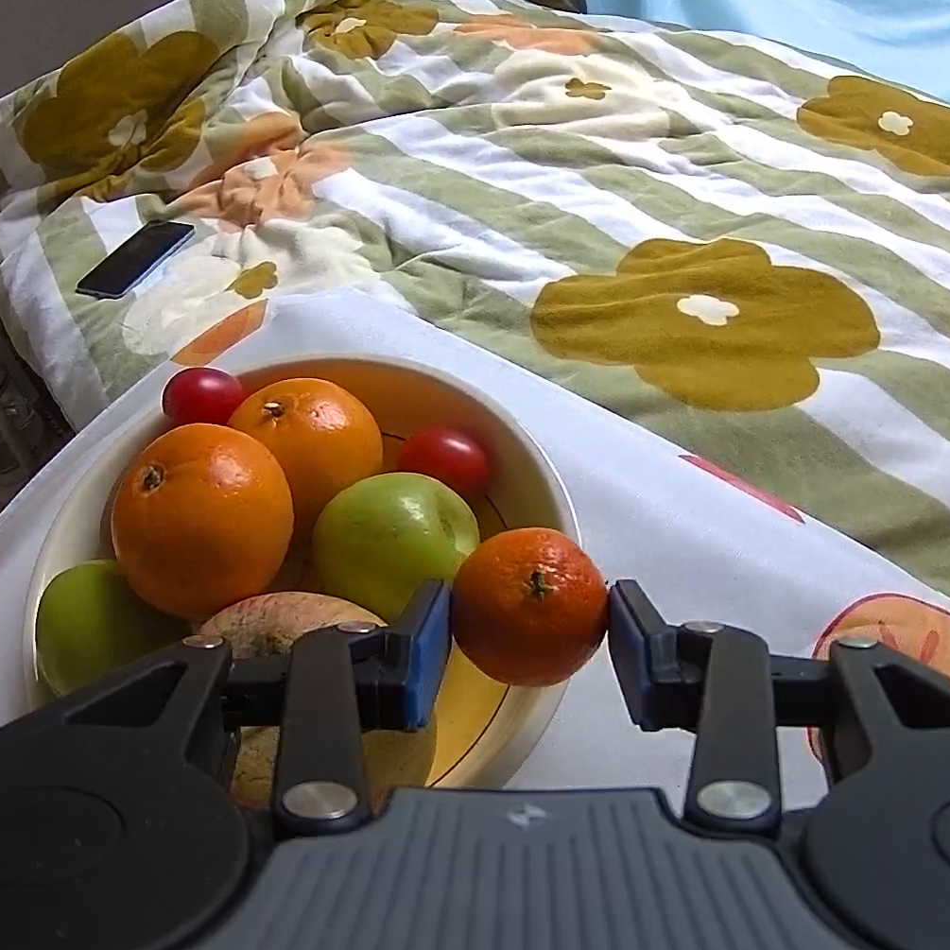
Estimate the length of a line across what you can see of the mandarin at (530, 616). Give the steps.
Real span ≈ 3.3 cm
Edges: (530, 527), (530, 686)
Span in the image = 686 - 527 = 159 px
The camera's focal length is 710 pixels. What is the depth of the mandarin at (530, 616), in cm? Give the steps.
Depth = focal length × real span / span in the image = 710 × 3.3 / 159 = 14.7 cm
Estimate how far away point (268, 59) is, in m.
0.883
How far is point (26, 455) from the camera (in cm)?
102.7
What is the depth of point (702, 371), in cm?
55.0
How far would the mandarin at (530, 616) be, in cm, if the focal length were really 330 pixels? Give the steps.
Depth = focal length × real span / span in the image = 330 × 3.3 / 159 = 6.8 cm
